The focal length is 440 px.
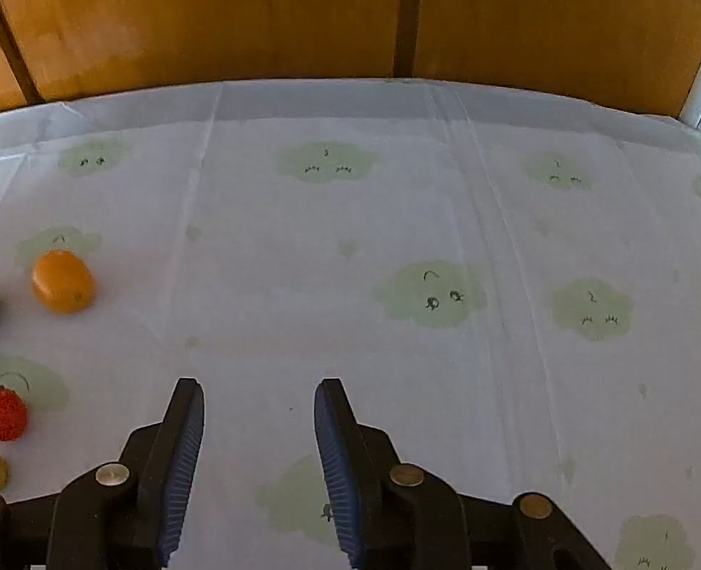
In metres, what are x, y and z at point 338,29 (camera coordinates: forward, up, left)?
(0.339, 0.222, 0.001)

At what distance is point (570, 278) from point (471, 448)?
12.8 cm

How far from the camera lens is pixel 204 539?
159mm

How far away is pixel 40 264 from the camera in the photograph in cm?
20.0

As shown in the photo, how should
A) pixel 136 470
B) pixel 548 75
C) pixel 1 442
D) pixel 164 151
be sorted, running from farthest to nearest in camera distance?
pixel 548 75 > pixel 164 151 > pixel 1 442 > pixel 136 470

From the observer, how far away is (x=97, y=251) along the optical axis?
23.8 cm

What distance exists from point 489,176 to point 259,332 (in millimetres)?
194

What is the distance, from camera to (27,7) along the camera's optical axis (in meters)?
0.261

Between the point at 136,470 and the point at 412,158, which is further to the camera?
the point at 412,158

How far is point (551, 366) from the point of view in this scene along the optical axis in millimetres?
220

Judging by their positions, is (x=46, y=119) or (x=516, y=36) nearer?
(x=46, y=119)

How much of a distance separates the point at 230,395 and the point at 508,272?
171 millimetres

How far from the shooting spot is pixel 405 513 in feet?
0.246

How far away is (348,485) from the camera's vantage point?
81 millimetres

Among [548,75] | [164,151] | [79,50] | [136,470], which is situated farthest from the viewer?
[548,75]

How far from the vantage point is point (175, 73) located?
1.162 feet

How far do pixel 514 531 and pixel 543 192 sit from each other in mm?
273

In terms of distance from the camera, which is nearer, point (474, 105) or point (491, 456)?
point (491, 456)

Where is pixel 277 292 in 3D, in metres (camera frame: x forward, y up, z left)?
(0.233, -0.004, 0.039)

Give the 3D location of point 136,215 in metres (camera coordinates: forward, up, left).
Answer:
(0.256, 0.045, 0.136)

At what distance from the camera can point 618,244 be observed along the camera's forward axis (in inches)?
10.81

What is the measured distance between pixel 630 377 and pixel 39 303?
354mm

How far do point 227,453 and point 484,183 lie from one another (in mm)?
235
